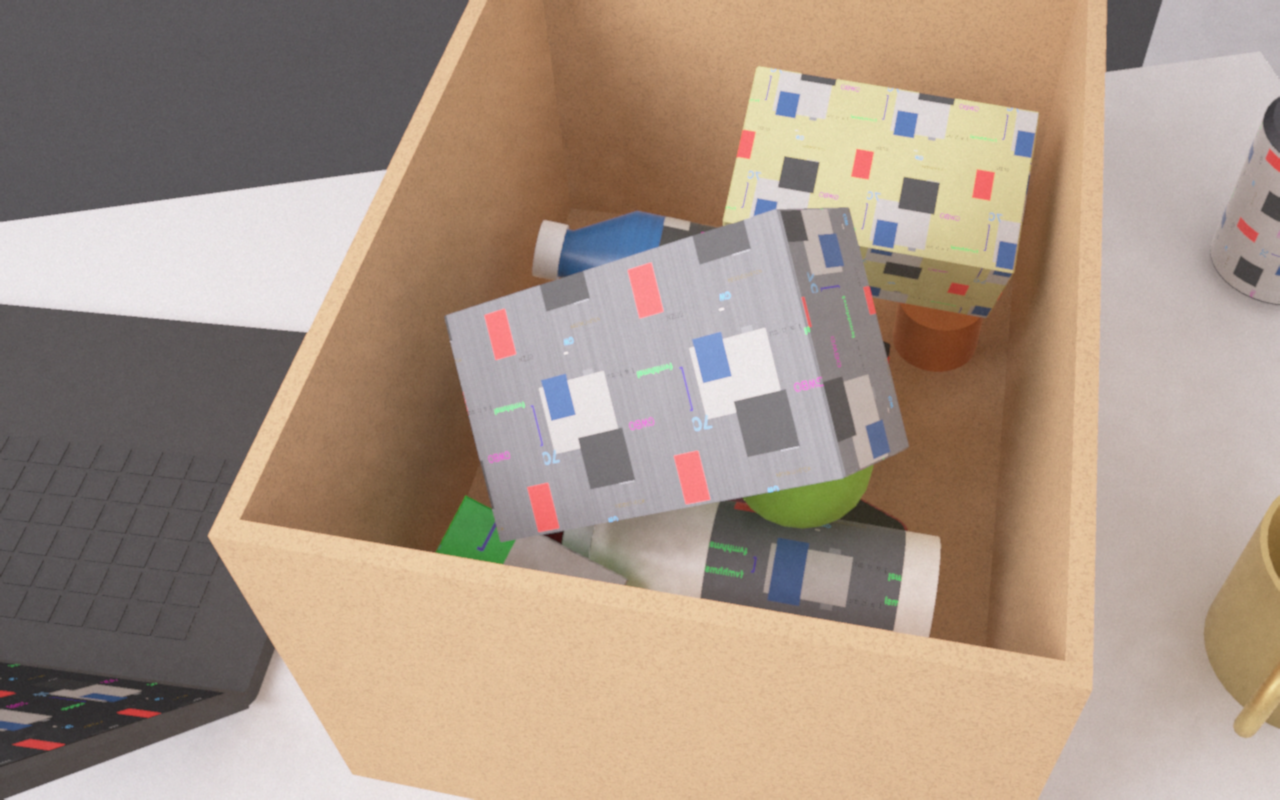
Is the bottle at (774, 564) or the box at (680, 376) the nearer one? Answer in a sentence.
Out of the bottle at (774, 564) and the box at (680, 376), closest to the camera is the box.
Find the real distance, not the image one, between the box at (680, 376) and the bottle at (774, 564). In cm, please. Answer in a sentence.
The vector from the box at (680, 376) to the bottle at (774, 564) has a length of 12.6 cm.
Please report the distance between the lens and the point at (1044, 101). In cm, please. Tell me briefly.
The camera depth at the point at (1044, 101) is 71.2 cm.
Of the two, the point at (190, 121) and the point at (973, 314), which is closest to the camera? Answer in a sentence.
Between the point at (190, 121) and the point at (973, 314), the one that comes first in depth is the point at (973, 314).
